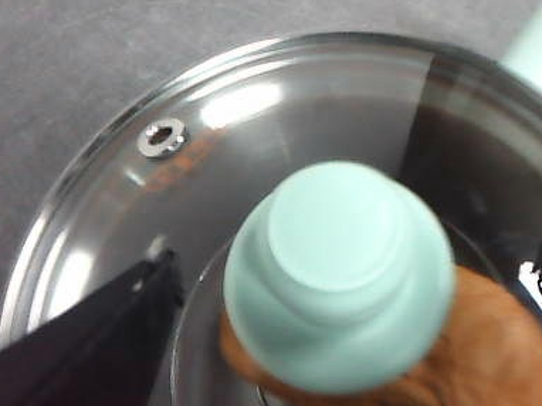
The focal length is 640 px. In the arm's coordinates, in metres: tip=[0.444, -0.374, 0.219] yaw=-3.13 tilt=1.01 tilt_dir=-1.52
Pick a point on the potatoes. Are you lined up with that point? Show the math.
Potatoes: at (464, 381)
Spot straight below the gripper: (366, 266)
Offset right in the image ~ 0.020 m
Offset up in the image ~ -0.012 m
Image right, in the arm's axes = (cos(yaw), sin(yaw)) = (cos(-3.13), sin(-3.13)) = (-1.000, -0.012)
Image up, in the arm's axes = (-sin(yaw), cos(yaw)) = (0.012, -1.000)
Move = offset right * image right + offset up * image up = 0.020 * (-1.000, -0.012) + (-0.012) * (0.012, -1.000) = (-0.020, 0.012) m
New position = tip + move = (0.444, -0.374) + (-0.020, 0.012) = (0.424, -0.362) m
Length of the move = sqrt((-0.020)**2 + 0.012**2) = 0.023 m
Lined up (within 0.02 m)? 0.023 >= 0.02, so no
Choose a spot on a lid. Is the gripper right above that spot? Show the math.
Lid: at (253, 141)
Spot straight below the gripper: (366, 266)
Offset right in the image ~ -0.034 m
Offset up in the image ~ 0.055 m
Image right, in the arm's axes = (cos(yaw), sin(yaw)) = (cos(-3.13), sin(-3.13)) = (-1.000, -0.012)
Image up, in the arm's axes = (-sin(yaw), cos(yaw)) = (0.012, -1.000)
Move = offset right * image right + offset up * image up = -0.034 * (-1.000, -0.012) + 0.055 * (0.012, -1.000) = (0.035, -0.055) m
New position = tip + move = (0.444, -0.374) + (0.035, -0.055) = (0.479, -0.429) m
Length of the move = sqrt(0.035**2 + (-0.055)**2) = 0.065 m
Lined up (within 0.02 m)? 0.065 >= 0.02, so no
